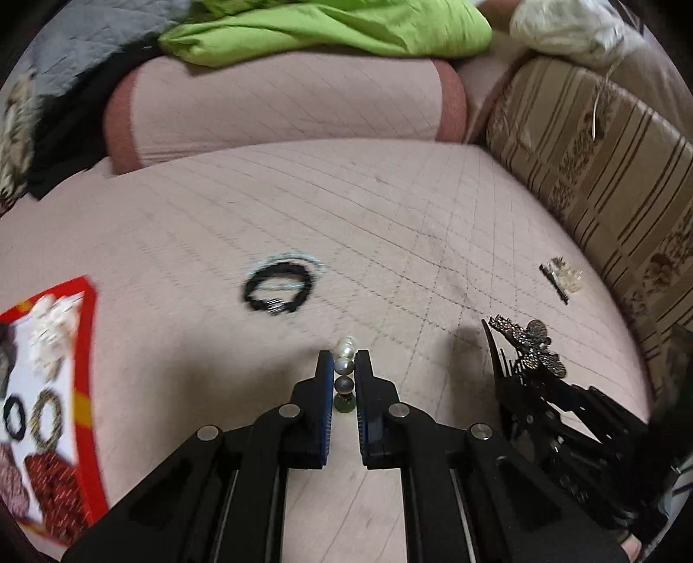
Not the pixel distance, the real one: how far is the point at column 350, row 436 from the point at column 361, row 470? Around 0.027 metres
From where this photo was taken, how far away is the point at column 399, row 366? Around 0.204 metres
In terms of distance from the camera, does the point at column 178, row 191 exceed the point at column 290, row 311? Yes
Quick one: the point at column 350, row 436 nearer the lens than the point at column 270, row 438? No
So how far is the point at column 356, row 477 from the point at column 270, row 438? Around 0.124 metres
